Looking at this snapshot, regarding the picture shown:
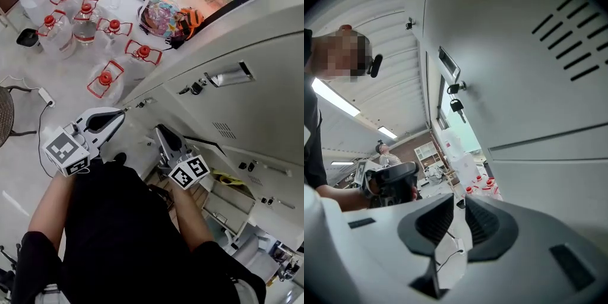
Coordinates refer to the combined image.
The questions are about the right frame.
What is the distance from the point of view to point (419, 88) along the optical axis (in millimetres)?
2061

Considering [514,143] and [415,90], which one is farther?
[415,90]

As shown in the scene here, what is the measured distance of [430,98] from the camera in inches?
91.88

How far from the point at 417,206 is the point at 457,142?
1300mm

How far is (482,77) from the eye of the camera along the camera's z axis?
108mm

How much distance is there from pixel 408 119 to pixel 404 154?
186.8cm

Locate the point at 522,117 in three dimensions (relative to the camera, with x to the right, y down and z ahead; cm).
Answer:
(7.8, -4.1, 8.8)

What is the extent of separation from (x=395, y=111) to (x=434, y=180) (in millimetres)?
3028

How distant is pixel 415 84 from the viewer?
72.96 inches

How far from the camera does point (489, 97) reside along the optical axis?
11.7 centimetres

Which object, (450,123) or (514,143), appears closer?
(514,143)

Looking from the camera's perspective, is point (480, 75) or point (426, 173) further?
point (426, 173)

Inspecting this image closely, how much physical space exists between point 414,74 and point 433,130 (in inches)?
114.79

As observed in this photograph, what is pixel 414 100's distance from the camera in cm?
242.7

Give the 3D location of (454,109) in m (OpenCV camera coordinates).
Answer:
(-0.003, -0.078, 0.155)

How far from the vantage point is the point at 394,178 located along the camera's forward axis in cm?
15.9

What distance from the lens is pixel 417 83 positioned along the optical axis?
6.033 ft

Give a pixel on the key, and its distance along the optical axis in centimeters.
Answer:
(457,106), 15.4 centimeters
